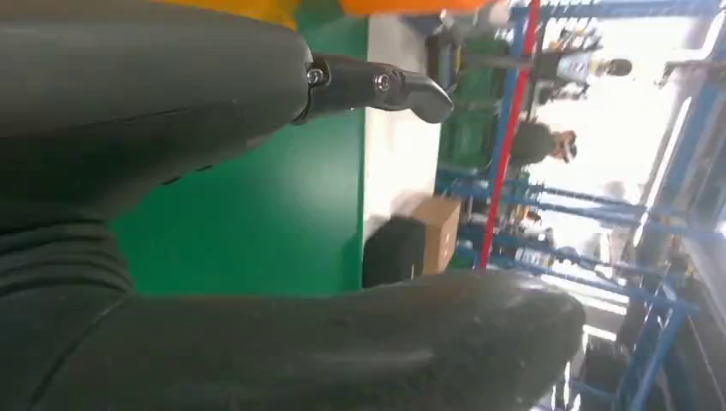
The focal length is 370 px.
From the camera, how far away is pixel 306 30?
21.36 inches
